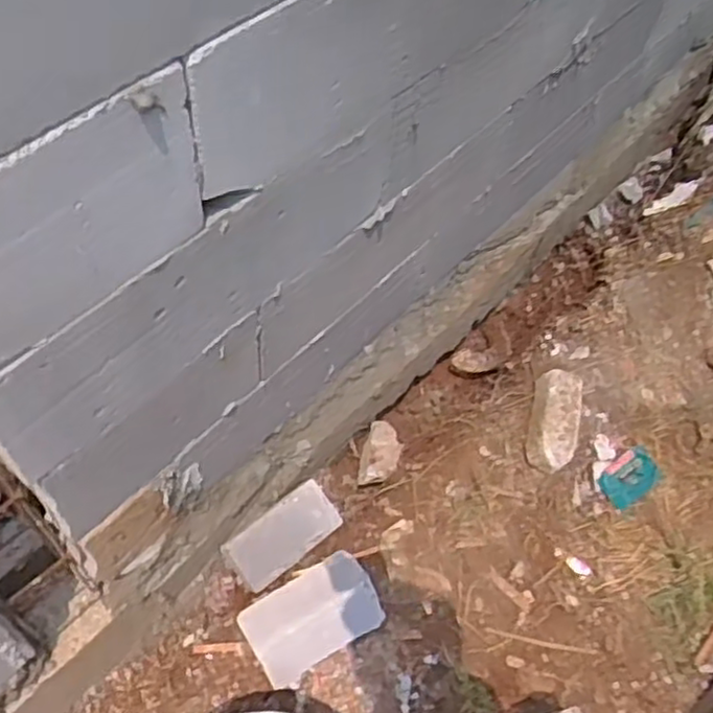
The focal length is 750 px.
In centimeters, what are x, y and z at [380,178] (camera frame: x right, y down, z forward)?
(3.2, -24.5, 103.0)

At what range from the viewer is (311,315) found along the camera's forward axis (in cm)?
112.3

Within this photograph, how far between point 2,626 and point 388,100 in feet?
2.722

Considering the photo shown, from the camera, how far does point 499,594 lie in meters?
1.247

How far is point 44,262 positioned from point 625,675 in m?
1.080

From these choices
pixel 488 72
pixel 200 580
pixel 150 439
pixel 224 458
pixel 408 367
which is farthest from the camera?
pixel 408 367

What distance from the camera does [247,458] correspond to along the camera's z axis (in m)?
1.284

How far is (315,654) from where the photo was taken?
1107 millimetres

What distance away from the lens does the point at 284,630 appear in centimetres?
109.1

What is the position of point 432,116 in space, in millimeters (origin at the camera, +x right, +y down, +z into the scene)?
(105, -331, 1035)

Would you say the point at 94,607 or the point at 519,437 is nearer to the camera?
the point at 94,607

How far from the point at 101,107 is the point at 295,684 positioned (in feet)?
2.979

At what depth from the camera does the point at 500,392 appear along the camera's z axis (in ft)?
4.785

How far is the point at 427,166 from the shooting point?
1127mm

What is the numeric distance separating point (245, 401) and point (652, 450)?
2.505ft

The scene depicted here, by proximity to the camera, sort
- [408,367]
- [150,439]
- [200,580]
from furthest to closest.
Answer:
1. [408,367]
2. [200,580]
3. [150,439]

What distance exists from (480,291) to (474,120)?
1.686ft

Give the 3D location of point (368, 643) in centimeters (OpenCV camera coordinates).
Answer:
(1.9, 45.6, 119.2)

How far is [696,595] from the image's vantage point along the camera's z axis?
48.90 inches

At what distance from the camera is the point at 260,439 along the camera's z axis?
1288mm

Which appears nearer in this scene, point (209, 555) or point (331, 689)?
point (331, 689)

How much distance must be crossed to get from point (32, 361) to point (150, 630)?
0.724 metres

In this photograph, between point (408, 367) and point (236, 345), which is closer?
point (236, 345)
